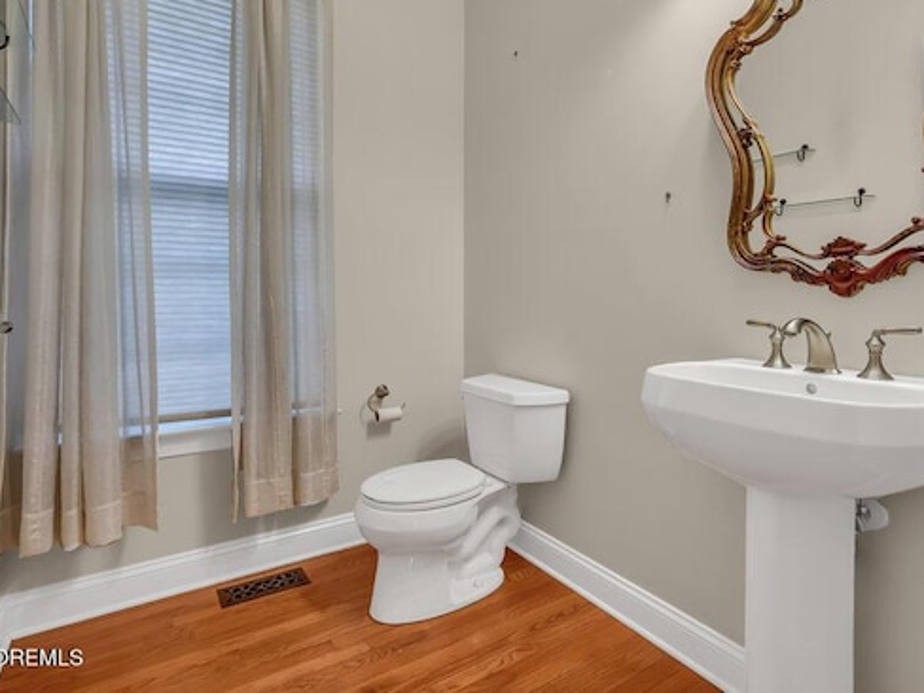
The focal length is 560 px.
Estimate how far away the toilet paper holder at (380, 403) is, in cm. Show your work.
Edge pixels: (384, 384), (384, 424)
Real size: about 16.4 cm
Size in pixels = 424 - 384 = 40 px
Distance = focal length * real size / size in pixels = 560 * 16.4 / 40 = 229.6 cm
